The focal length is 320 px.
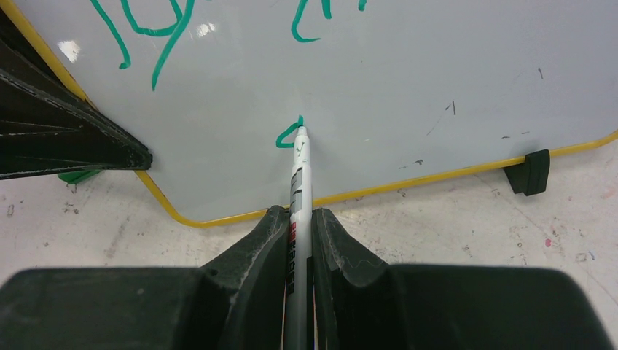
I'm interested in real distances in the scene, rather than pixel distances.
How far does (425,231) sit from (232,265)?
0.177 meters

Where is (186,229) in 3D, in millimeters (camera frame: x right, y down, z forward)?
(-94, 43, 247)

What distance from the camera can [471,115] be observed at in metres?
0.179

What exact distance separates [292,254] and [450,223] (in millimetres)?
148

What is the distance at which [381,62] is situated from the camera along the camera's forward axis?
156 mm

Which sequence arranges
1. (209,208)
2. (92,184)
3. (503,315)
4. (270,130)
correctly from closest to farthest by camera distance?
(503,315) < (270,130) < (209,208) < (92,184)

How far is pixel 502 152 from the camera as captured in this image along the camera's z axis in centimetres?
19.7

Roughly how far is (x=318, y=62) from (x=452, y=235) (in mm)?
149

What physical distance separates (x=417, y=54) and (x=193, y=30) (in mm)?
105

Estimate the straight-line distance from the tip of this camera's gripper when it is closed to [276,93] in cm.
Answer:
6.3

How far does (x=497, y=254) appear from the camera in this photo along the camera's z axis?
0.210 metres

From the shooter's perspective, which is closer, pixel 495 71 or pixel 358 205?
pixel 495 71

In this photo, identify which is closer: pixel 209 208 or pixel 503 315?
pixel 503 315

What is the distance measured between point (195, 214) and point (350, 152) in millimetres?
113

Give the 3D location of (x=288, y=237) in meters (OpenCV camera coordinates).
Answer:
(-0.007, 0.025, 0.124)

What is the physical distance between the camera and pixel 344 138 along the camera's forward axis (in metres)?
0.187

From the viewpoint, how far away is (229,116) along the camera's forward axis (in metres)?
0.169

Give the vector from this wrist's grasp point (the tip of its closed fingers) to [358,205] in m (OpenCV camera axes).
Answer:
(0.041, 0.005, 0.084)

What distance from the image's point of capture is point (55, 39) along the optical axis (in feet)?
0.447

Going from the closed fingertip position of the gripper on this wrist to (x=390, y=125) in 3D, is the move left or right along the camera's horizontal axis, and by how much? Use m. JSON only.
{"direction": "right", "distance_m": 0.051}

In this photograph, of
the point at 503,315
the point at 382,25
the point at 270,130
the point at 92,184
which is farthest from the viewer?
the point at 92,184

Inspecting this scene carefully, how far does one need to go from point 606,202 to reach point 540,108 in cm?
9.8

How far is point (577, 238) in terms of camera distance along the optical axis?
8.10 inches

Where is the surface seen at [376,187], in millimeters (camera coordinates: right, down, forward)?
(48, 9, 215)

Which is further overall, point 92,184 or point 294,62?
point 92,184

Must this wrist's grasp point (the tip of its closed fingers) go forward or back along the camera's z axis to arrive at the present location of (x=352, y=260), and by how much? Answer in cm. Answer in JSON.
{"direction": "back", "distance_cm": 6.8}

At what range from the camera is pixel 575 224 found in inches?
8.20
